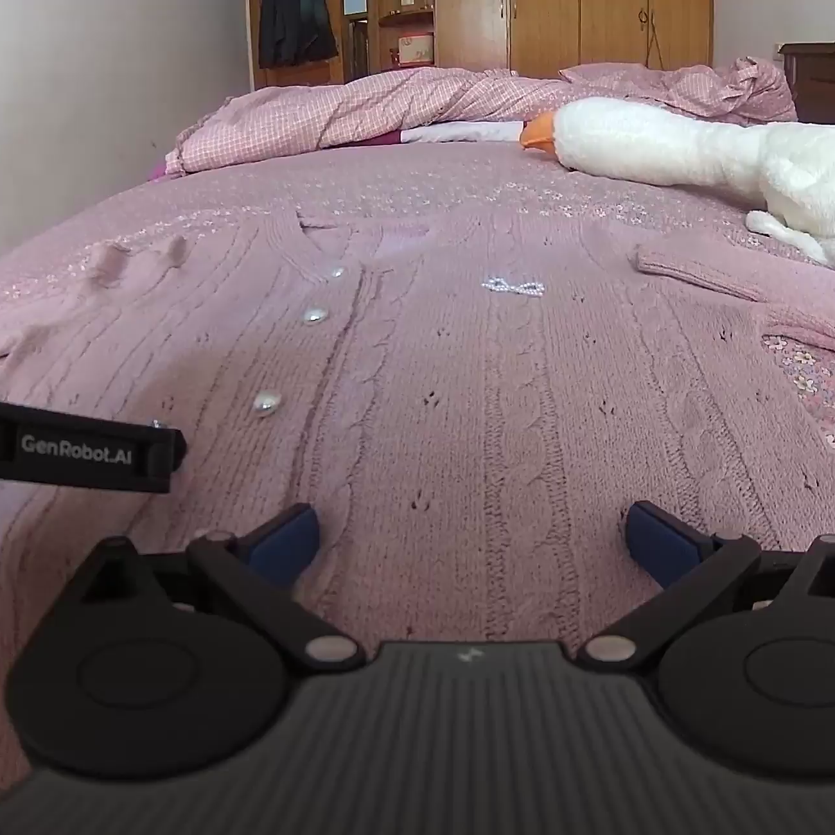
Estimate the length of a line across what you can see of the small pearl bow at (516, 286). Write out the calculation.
True size ≈ 3.8 cm
Endpoints: (482, 282), (545, 291)
Size in pixels = √((545 − 482)² + (291 − 282)²) = 64 px
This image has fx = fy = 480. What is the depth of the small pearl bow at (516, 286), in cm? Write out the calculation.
Distance = focal length × true size / size in pixels = 480 × 3.8 / 64 = 28.5 cm
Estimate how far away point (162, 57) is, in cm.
174.8
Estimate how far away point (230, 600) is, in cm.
6.4
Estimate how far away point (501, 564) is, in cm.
13.2
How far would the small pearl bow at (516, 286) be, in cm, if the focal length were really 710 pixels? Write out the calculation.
Distance = focal length × true size / size in pixels = 710 × 3.8 / 64 = 42.2 cm
